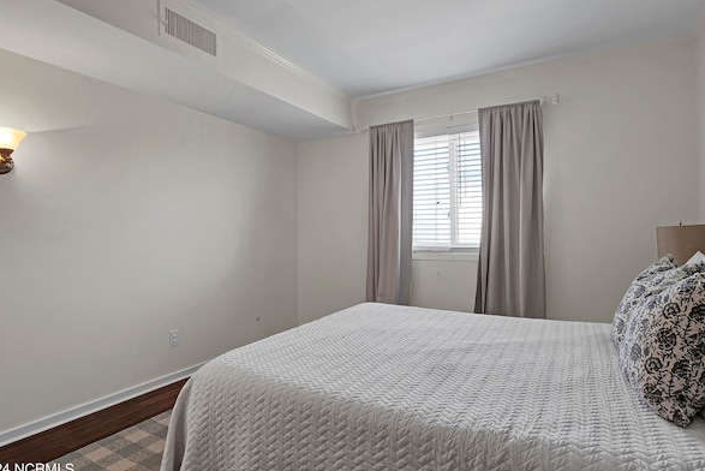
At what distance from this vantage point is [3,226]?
7.59ft

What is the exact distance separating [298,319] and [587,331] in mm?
3197

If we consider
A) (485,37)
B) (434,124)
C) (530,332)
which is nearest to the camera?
(530,332)

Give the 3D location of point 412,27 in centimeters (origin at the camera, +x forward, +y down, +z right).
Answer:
(277, -141, 41)

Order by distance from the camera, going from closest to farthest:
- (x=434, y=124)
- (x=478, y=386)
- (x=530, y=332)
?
(x=478, y=386), (x=530, y=332), (x=434, y=124)

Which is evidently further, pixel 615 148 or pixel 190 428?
pixel 615 148

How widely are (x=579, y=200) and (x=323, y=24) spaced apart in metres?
2.37

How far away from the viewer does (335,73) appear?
11.8 ft

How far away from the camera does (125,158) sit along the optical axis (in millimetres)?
2950

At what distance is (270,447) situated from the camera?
4.54 feet

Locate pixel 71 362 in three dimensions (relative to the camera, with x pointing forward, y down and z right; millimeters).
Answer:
(2623, 818, -1816)

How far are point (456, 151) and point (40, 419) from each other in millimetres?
3713

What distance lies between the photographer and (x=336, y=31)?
2.83 m

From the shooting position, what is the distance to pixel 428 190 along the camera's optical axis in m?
3.98

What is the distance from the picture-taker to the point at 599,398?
1.30 meters

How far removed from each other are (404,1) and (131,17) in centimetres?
154

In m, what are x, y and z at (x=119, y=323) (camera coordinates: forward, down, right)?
(2.90, 0.63, -1.66)

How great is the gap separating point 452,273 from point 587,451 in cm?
282

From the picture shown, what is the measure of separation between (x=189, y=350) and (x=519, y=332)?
8.69ft

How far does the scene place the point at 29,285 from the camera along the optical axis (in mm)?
2426

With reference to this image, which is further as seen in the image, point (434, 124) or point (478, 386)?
point (434, 124)

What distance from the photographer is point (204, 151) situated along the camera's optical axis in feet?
11.7

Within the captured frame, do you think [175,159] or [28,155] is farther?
[175,159]
